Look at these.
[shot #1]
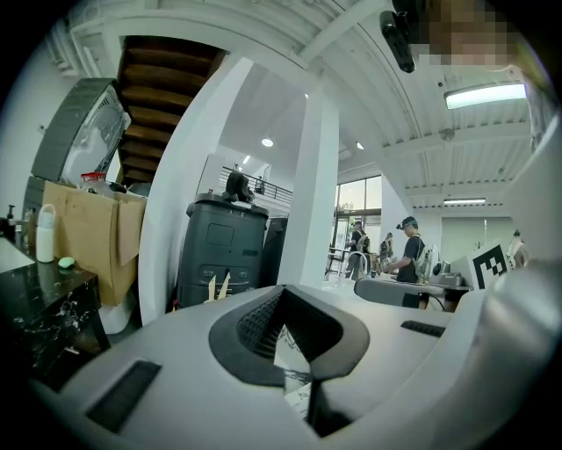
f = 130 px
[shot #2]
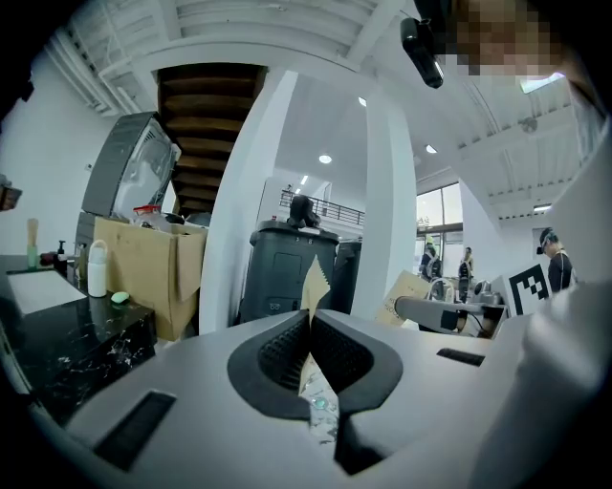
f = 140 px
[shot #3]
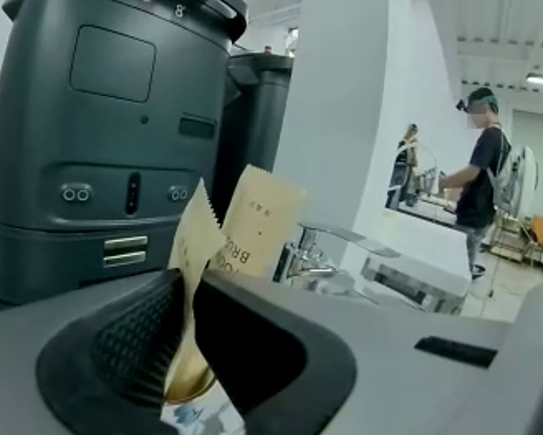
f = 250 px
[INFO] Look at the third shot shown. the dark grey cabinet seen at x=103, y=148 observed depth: 371 millimetres
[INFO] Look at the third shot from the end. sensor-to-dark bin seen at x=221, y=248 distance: 777 millimetres
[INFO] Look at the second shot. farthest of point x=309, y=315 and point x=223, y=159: point x=223, y=159
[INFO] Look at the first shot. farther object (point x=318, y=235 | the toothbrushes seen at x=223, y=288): point x=318, y=235
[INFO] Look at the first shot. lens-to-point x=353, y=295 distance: 872 millimetres
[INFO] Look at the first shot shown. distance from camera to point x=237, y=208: 835 millimetres
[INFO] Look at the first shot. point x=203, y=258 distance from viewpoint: 718 millimetres
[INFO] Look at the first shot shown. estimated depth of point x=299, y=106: 4061 millimetres
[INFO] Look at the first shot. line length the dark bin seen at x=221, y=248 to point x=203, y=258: 130 millimetres
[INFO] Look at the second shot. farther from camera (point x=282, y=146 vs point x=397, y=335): point x=282, y=146
